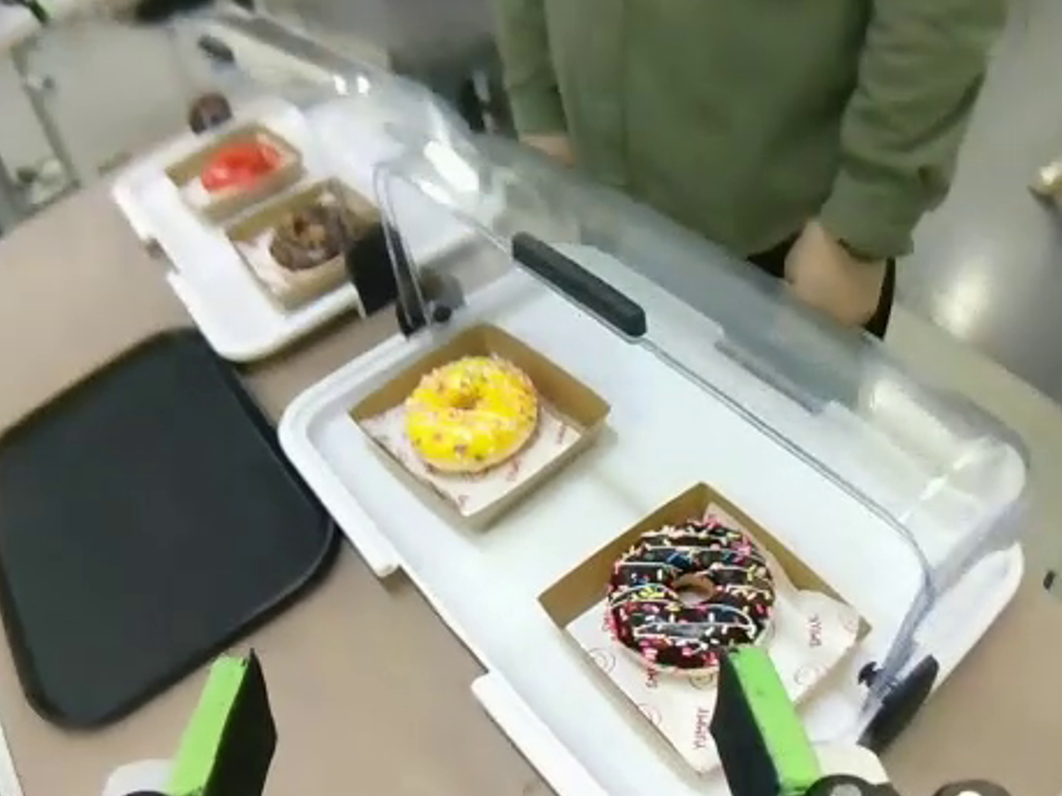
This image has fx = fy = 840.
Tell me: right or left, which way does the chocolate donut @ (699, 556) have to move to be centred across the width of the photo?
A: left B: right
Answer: A: left
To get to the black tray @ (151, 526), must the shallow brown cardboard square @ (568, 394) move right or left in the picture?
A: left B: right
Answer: A: left
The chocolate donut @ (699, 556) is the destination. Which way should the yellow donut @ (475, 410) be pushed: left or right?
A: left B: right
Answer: B: right
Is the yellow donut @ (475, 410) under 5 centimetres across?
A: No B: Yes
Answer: A: No
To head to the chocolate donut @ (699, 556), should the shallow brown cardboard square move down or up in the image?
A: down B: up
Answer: A: down
